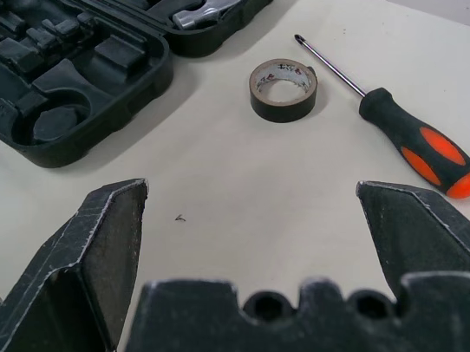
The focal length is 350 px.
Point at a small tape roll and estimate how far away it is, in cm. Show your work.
Location: (285, 69)
Edges: (250, 91), (316, 91)
Size in the image = 316 - 250 = 66 px
Real size ~ 4.6 cm
Distance from the camera = focal length * real size / size in the image = 350 * 4.6 / 66 = 24.4 cm
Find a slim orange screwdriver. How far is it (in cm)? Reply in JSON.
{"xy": [428, 151], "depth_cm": 20.1}
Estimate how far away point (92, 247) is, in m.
0.062
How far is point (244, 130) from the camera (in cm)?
24.0
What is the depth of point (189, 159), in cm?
23.2
